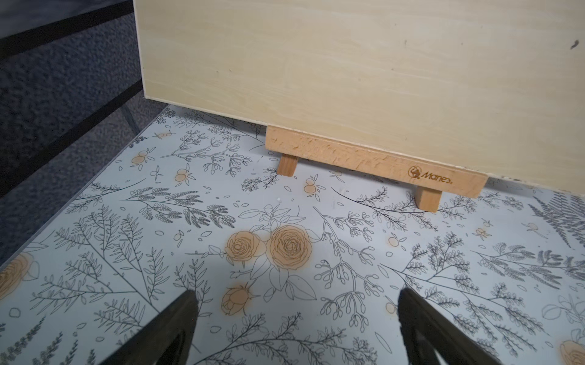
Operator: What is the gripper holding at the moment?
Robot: Nothing
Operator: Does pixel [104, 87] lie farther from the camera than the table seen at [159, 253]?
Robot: Yes.
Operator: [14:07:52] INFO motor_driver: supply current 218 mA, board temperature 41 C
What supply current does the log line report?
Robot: 218 mA
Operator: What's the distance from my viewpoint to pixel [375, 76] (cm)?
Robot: Around 16.7 cm.
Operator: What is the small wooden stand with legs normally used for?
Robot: Holding a board or canvas upright
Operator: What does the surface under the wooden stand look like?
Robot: White with a floral and leaf pattern
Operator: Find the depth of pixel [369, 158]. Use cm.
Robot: Around 17.8 cm.
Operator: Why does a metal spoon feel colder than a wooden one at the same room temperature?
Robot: Metal conducts heat away from your hand faster than wood does.
